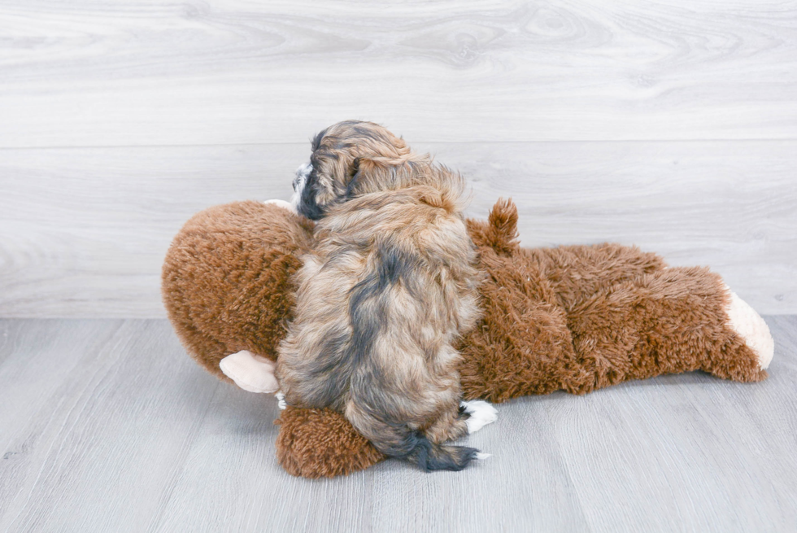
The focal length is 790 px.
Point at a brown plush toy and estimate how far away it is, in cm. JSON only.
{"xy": [509, 342], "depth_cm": 65.2}
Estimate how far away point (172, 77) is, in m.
0.736
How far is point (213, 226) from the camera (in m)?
0.649
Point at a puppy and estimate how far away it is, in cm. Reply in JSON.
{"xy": [384, 296], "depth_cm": 57.4}
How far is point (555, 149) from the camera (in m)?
0.749
